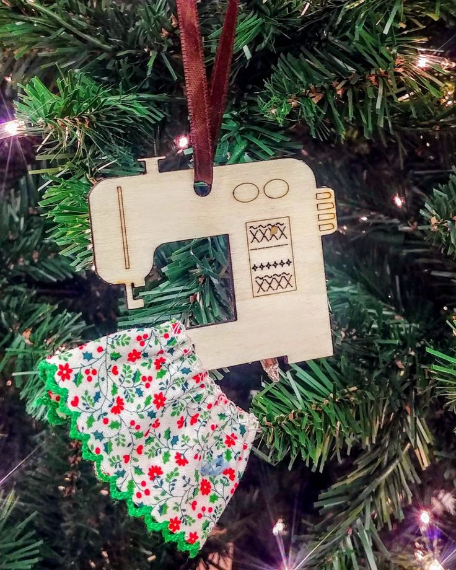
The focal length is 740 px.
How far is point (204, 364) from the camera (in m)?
0.27
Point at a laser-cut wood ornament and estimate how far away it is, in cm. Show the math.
Position in the image: (258, 251)
Opposite edges: (96, 184), (326, 297)
Size in pixels = √((326 − 96)² + (297 − 184)²) = 256 px
Real size ≈ 9.4 cm
Depth = focal length × real size / size in pixels = 740 × 9.4 / 256 = 27.2 cm
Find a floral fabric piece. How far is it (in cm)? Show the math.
Position in the image: (153, 427)
Opposite edges: (87, 344), (220, 513)
Size in pixels = √((220 − 87)² + (513 − 344)²) = 215 px
Real size ≈ 7.7 cm
Depth = focal length × real size / size in pixels = 740 × 7.7 / 215 = 26.5 cm
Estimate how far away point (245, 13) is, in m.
0.26
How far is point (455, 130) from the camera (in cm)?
28.4
